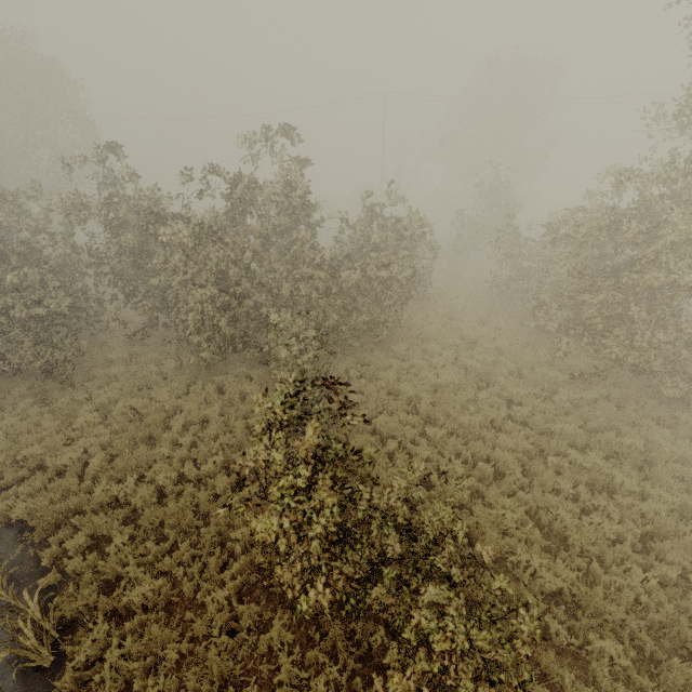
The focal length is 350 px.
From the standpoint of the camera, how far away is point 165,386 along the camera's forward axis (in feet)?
38.6

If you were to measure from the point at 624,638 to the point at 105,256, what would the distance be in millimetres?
17450

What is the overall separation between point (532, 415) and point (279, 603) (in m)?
8.54

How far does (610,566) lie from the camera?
6762mm

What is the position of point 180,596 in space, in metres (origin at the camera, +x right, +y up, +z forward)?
(-3.09, -4.66, 6.44)

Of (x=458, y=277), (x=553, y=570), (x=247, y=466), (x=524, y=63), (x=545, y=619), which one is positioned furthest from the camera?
(x=524, y=63)

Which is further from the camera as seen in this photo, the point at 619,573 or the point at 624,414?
the point at 624,414

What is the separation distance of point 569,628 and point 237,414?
8.93 meters

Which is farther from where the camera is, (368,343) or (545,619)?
(368,343)

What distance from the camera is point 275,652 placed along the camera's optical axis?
18.7ft

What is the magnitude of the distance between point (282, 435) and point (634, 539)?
7516 millimetres

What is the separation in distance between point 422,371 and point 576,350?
6550 mm

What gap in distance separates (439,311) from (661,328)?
321 inches

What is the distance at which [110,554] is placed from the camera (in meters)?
6.72

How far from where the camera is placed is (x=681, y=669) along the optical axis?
518 centimetres

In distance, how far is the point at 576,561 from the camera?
21.7 ft

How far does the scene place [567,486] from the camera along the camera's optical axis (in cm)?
789

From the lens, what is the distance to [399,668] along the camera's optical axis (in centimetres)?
494

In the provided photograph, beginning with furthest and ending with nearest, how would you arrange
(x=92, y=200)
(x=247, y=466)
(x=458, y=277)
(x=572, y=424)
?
(x=458, y=277) > (x=92, y=200) > (x=572, y=424) > (x=247, y=466)

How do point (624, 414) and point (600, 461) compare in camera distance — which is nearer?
point (600, 461)

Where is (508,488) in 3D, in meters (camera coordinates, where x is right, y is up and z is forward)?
(3.80, -3.32, 8.09)

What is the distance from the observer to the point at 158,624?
18.3ft
